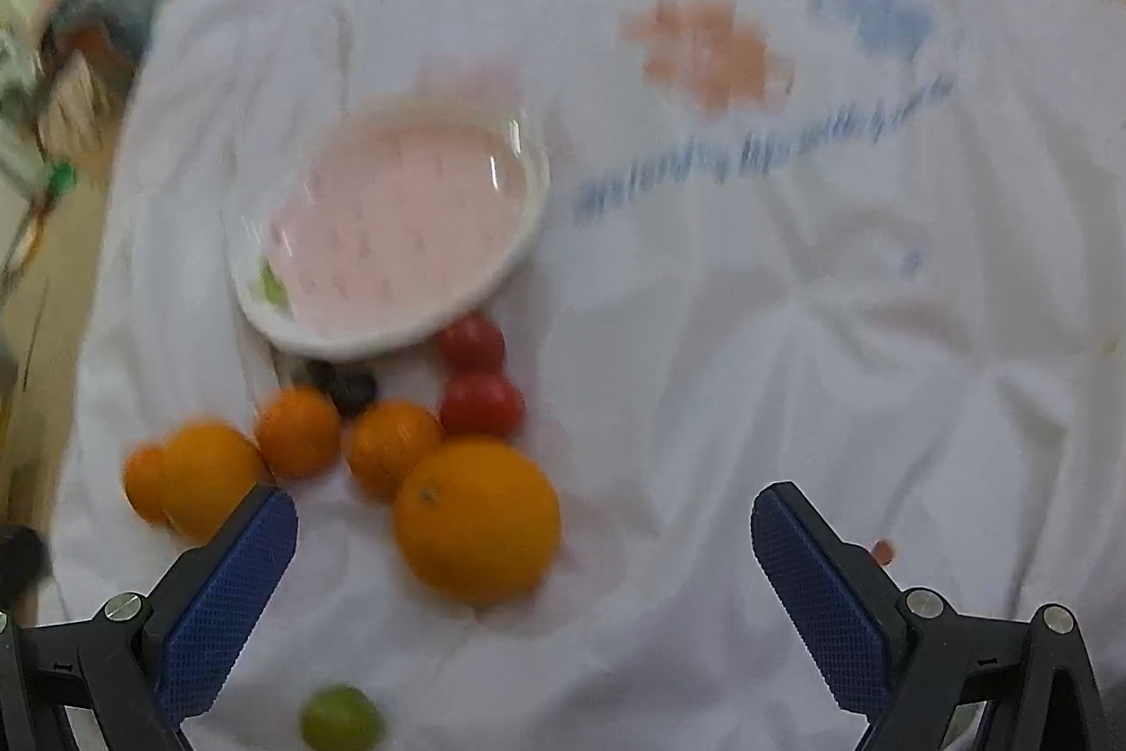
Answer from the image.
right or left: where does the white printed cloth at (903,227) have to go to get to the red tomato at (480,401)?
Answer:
left
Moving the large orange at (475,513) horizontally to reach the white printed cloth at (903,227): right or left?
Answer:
right
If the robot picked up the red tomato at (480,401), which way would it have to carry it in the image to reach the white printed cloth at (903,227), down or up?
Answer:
up
